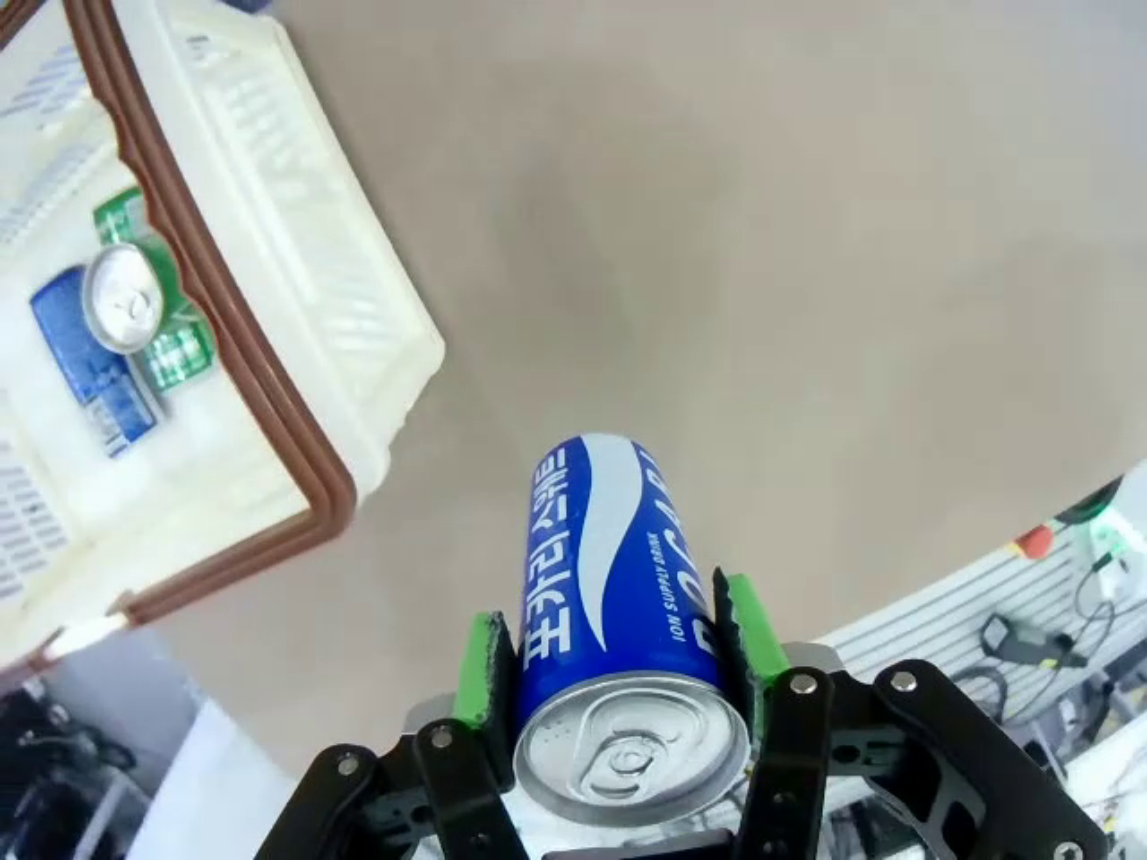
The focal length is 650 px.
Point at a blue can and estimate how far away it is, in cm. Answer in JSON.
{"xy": [615, 619], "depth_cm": 12.4}
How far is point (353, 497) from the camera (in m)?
0.218
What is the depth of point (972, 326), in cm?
39.9
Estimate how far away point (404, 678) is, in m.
0.502
